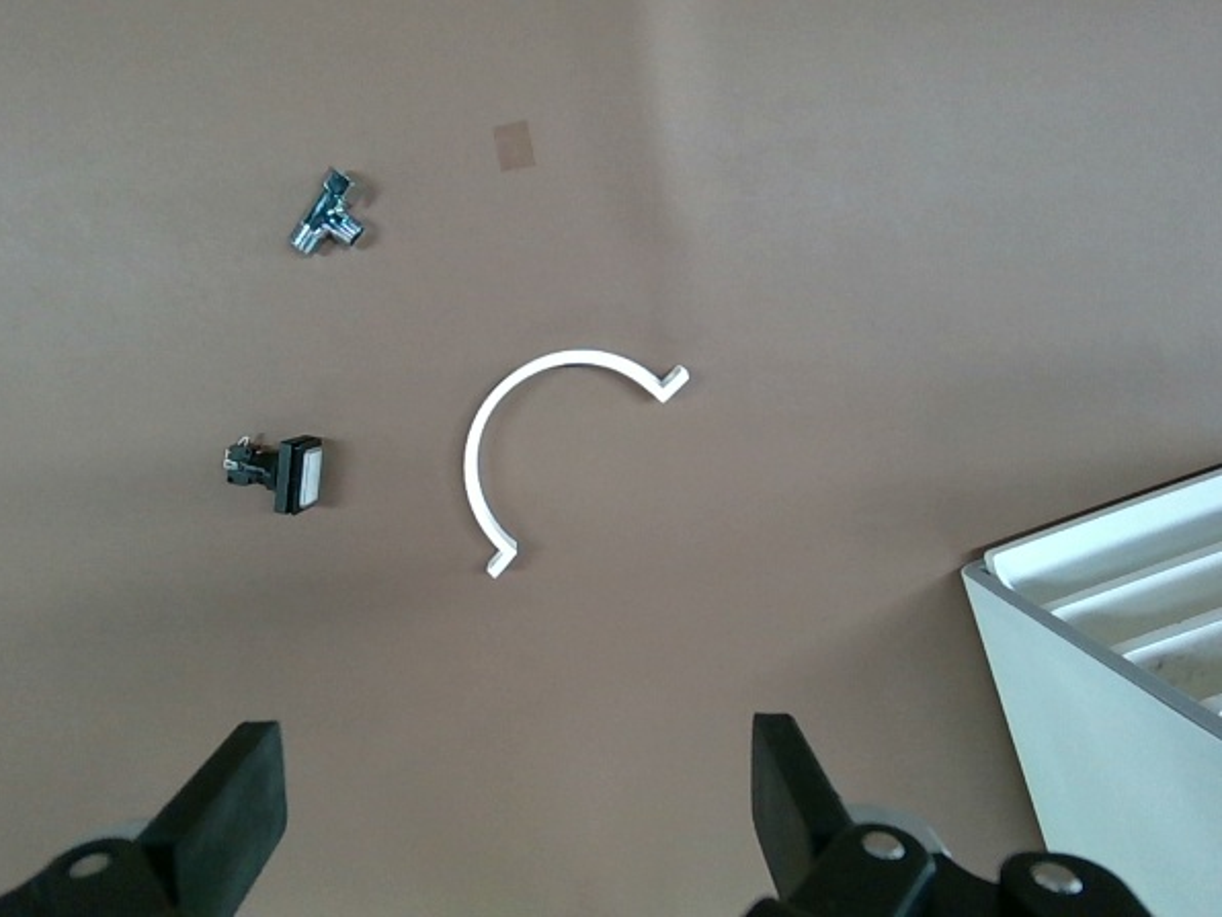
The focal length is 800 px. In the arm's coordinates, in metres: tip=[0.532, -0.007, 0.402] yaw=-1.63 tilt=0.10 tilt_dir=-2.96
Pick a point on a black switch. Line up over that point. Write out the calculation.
Black switch: pixel (286, 474)
Where the gripper would land: (544, 416)
Offset right in the image ≈ -0.176 m
Offset up in the image ≈ -0.030 m
Image right, in the arm's axes = (cos(yaw), sin(yaw)) = (cos(-1.63), sin(-1.63)) = (-0.059, -0.998)
Image up, in the arm's axes = (-sin(yaw), cos(yaw)) = (0.998, -0.059)
Move = offset right × image right + offset up × image up = -0.176 × (-0.059, -0.998) + (-0.030) × (0.998, -0.059) = (-0.020, 0.177) m
New position = tip + move = (0.532, -0.007) + (-0.020, 0.177) = (0.512, 0.170) m
Distance to move = √((-0.020)² + 0.177²) = 0.178 m
Lined up before the move (within 0.02 m)? 0.178 ≥ 0.02, so no
